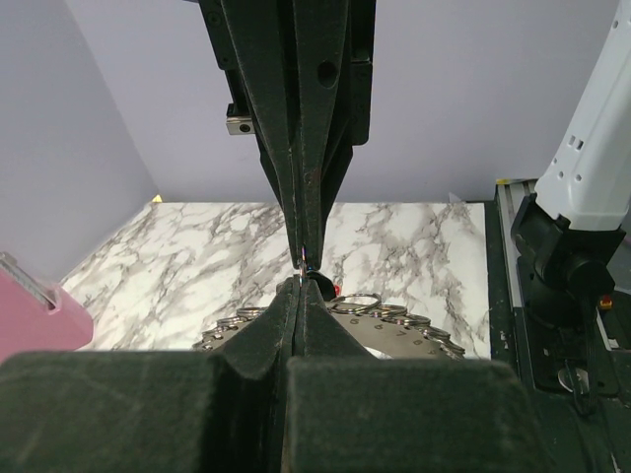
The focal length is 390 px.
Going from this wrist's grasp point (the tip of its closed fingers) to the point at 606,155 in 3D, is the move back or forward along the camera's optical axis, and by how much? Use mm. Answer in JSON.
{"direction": "forward", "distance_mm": 151}

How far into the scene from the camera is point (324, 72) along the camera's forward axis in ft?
0.509

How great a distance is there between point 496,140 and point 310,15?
58.9 centimetres

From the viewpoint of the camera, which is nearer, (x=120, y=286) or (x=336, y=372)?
(x=336, y=372)

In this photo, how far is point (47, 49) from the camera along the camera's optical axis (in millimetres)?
655

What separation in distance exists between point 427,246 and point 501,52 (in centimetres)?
30.4

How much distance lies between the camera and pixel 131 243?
2.466 ft

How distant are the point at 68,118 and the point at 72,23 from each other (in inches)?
6.81

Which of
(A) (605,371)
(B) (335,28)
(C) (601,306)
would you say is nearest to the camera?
(B) (335,28)

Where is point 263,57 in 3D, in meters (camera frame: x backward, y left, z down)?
(-0.150, 0.021, -0.072)

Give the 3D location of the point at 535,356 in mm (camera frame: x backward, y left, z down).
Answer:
(-402, -229, 121)

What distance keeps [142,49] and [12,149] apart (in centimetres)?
28.2

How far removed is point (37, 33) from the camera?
2.098 feet

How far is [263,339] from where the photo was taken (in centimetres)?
8.8

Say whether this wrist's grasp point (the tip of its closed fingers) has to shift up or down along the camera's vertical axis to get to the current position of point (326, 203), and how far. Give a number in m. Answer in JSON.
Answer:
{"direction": "up", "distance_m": 0.037}

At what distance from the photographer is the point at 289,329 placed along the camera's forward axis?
9.4 centimetres

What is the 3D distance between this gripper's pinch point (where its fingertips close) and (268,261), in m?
0.483

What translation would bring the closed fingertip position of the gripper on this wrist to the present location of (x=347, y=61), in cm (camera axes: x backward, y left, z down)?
(-1.8, -1.9, -9.7)

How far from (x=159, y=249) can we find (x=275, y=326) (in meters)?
0.681

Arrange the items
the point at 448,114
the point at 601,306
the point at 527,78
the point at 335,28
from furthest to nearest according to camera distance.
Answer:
the point at 448,114 > the point at 527,78 > the point at 601,306 > the point at 335,28

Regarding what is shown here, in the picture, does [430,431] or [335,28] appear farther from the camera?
[335,28]

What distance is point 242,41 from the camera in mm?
148

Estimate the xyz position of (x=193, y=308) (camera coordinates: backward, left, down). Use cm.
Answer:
(-56.6, 18.3, 9.9)

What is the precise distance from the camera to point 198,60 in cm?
69.4

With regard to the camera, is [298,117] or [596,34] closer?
[298,117]

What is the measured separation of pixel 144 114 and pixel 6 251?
1.350ft

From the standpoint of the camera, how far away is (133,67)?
73.7cm
